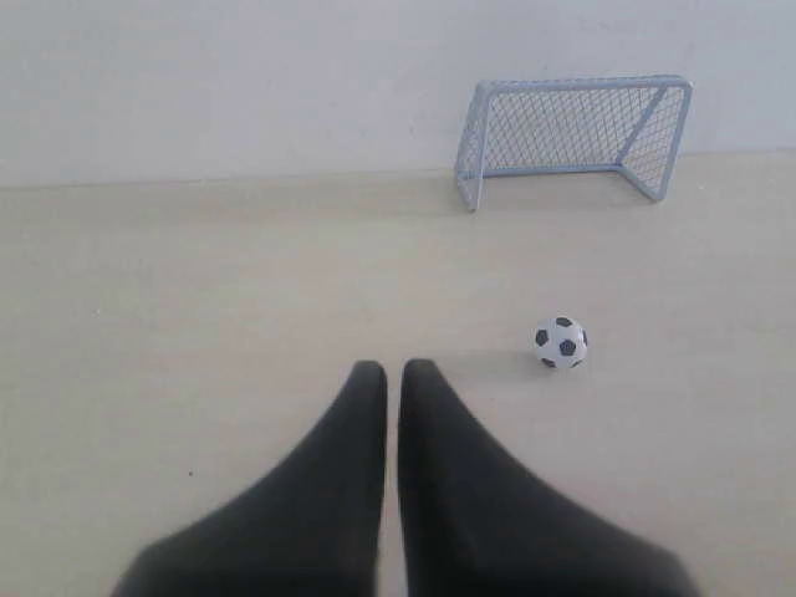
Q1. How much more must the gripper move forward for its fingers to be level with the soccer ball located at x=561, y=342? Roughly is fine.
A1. 24 centimeters forward.

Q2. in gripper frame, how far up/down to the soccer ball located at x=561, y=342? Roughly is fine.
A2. 11 centimeters down.

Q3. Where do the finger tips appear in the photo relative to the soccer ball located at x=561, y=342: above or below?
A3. Below.

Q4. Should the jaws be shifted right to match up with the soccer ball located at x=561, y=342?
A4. yes

